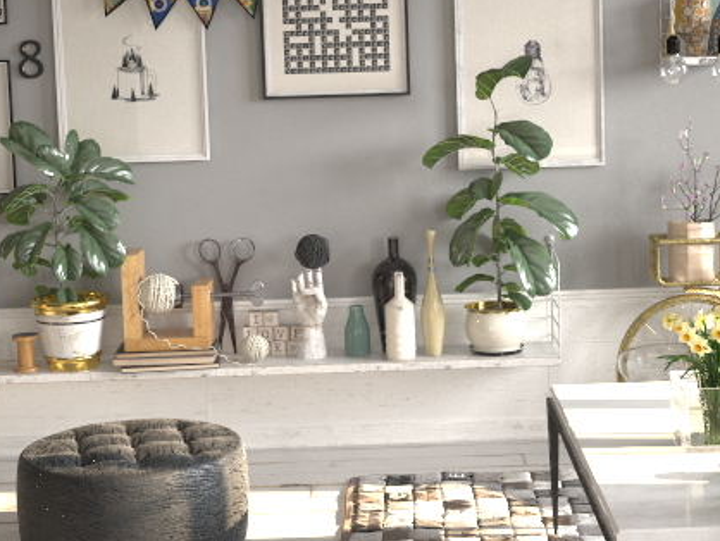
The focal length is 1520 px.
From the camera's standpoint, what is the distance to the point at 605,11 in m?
5.91

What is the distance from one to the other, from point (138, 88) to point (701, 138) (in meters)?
2.23

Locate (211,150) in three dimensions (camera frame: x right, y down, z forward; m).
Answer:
(-0.59, -0.47, 6.02)

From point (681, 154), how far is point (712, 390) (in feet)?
7.19

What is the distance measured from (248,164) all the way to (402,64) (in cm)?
72

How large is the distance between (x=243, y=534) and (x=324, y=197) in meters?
1.58

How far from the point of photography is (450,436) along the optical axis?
6.15 metres

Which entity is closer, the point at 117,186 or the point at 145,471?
the point at 145,471

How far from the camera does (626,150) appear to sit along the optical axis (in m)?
5.99

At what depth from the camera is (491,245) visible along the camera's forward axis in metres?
6.05

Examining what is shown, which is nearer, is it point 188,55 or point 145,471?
point 145,471

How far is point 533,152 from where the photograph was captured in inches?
221

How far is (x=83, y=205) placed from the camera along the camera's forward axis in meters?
5.69

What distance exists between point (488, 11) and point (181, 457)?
2.21m

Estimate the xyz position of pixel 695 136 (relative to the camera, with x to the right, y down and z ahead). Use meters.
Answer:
(1.33, -0.53, 5.97)

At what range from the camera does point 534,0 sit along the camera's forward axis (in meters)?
5.88

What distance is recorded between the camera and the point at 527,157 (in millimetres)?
5583

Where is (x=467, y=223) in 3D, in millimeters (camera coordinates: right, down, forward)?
(411, -182, 5799)

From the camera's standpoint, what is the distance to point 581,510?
16.8 ft

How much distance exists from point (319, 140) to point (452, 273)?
75 centimetres
